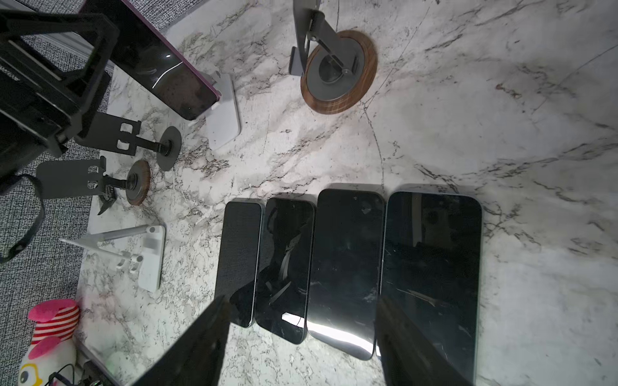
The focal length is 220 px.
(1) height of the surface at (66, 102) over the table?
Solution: Roughly 7.4 in
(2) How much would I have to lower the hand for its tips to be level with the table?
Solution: Roughly 5.5 in
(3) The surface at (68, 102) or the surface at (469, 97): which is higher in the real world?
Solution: The surface at (68, 102)
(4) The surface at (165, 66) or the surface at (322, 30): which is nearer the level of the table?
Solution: The surface at (322, 30)
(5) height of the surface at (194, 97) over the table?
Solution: Roughly 2.1 in
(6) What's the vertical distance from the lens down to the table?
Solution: Roughly 8.9 in
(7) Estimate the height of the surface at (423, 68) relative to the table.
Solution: Roughly 0.0 in
